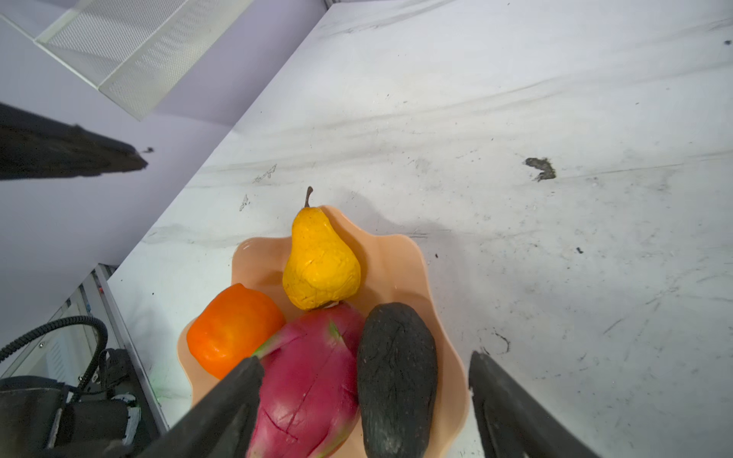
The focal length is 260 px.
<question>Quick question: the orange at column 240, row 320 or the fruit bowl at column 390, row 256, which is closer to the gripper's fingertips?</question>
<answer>The fruit bowl.</answer>
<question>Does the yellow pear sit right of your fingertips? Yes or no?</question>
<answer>No.</answer>
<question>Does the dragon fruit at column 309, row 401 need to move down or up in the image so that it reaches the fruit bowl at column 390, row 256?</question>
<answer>Up.</answer>
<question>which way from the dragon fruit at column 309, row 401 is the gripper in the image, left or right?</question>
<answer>Right.</answer>
